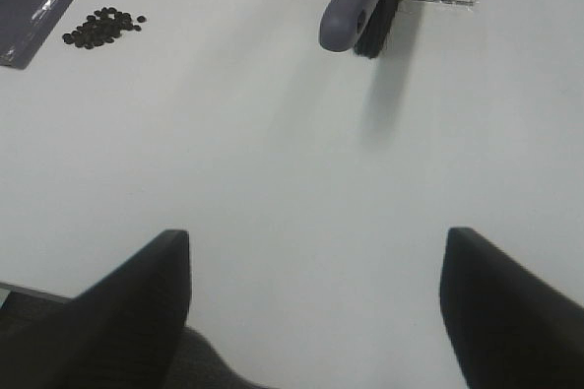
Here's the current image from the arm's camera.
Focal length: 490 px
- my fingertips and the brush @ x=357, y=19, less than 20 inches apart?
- Yes
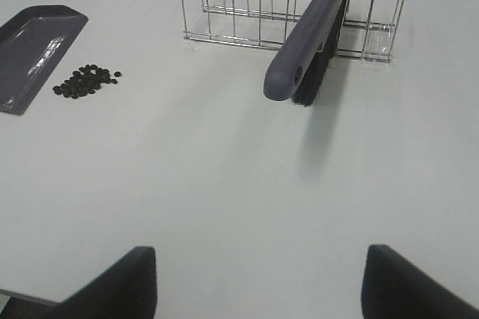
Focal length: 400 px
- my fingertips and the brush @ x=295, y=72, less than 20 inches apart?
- Yes
